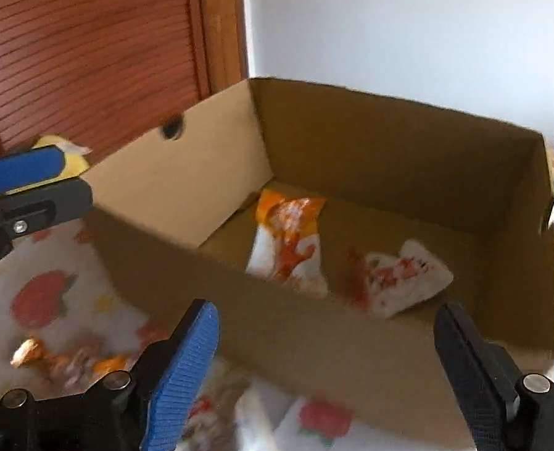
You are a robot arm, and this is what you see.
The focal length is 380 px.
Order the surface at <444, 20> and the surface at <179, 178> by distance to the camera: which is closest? surface at <179, 178>
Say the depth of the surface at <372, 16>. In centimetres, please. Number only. 162.0
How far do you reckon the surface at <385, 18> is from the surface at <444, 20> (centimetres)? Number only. 29.4
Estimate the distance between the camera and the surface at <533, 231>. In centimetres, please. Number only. 20.2
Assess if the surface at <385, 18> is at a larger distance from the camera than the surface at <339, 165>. yes
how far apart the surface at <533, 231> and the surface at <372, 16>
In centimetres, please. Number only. 177.4
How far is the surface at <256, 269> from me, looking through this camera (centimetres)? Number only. 31.4
